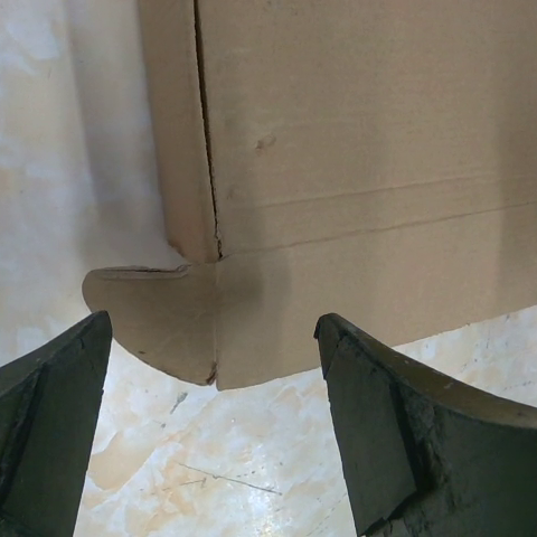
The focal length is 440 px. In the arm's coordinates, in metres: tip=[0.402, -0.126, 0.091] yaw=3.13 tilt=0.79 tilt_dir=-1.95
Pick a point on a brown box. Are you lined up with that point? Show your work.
Brown box: pixel (364, 151)
Spot straight below the gripper: (207, 315)
Error right in the picture ≈ 0.064 m
Error up in the picture ≈ 0.061 m
Picture right, in the arm's axes = (cos(yaw), sin(yaw)) = (cos(3.13), sin(3.13)) = (-1.000, 0.012)
Picture up, in the arm's axes = (-sin(yaw), cos(yaw)) = (-0.012, -1.000)
Move = error right × picture right + error up × picture up = 0.064 × (-1.000, 0.012) + 0.061 × (-0.012, -1.000) = (-0.065, -0.060) m
Goal = tip + move = (0.402, -0.126) + (-0.065, -0.060) = (0.337, -0.186) m
Length of the move = √((-0.065)² + (-0.060)²) = 0.088 m
Lined up (within 0.02 m)? 0.088 ≥ 0.02, so no
